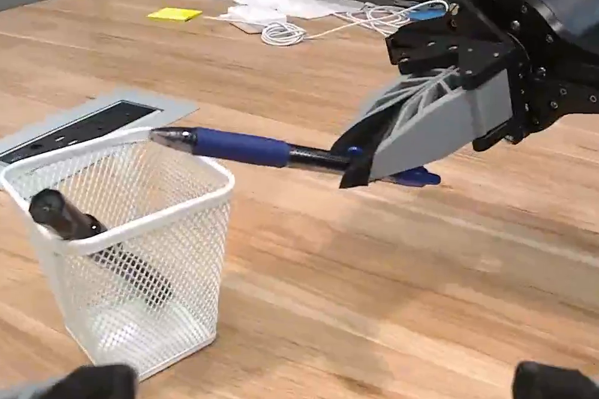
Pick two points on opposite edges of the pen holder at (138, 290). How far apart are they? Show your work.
Real size ≈ 13.4 cm
Edge pixels: (97, 138), (195, 351)
Size in pixels = √((195 − 97)² + (351 − 138)²) = 234 px
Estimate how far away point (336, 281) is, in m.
0.408
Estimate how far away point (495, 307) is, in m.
0.393
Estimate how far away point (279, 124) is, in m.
0.639
